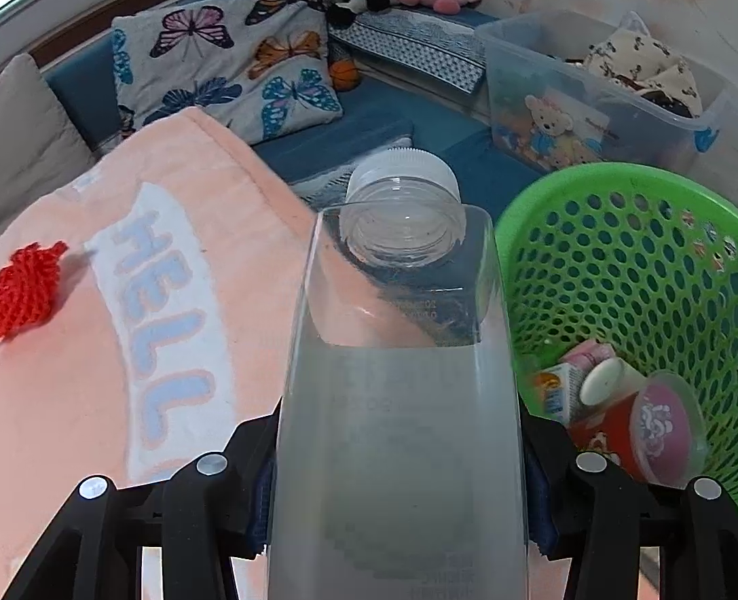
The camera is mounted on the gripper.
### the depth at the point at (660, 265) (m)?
approx. 0.313 metres

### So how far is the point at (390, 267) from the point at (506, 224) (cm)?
approx. 16.7 centimetres

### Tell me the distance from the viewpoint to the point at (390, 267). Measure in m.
approx. 0.103 metres

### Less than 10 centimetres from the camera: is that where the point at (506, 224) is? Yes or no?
no

